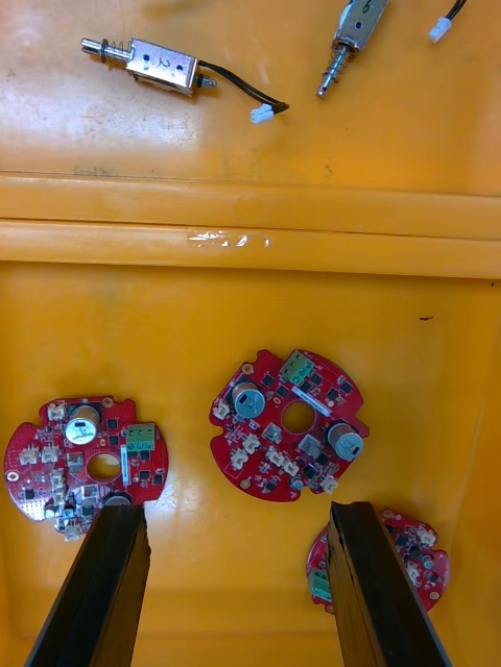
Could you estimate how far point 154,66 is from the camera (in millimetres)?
181

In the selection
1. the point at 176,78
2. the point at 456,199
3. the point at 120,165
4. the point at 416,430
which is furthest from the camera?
the point at 416,430

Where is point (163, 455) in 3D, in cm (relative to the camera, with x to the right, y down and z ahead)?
(-4.6, 8.0, 24.7)

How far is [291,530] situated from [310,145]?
235 millimetres

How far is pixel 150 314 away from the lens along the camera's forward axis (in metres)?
0.225

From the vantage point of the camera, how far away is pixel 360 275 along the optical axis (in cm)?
22.4

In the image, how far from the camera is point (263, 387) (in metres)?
0.231

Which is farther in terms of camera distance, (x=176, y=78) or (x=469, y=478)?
(x=469, y=478)

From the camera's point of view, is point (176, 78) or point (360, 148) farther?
point (360, 148)

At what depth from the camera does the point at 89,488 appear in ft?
0.795

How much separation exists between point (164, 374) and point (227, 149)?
0.414 ft

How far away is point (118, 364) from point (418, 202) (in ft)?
0.563

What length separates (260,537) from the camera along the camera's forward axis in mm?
269

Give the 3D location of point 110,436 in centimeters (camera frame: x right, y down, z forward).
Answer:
(-7.5, 6.5, 23.6)

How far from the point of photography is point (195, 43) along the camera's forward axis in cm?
19.2

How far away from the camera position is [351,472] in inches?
10.16

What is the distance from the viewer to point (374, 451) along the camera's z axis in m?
0.255

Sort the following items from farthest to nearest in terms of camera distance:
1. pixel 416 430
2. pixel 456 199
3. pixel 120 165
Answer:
pixel 416 430
pixel 120 165
pixel 456 199

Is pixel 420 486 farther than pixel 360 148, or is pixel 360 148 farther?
pixel 420 486

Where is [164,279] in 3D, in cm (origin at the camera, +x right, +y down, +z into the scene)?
(-4.1, -2.3, 22.0)

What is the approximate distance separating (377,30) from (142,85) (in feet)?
0.378

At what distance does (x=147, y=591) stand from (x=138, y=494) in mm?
82
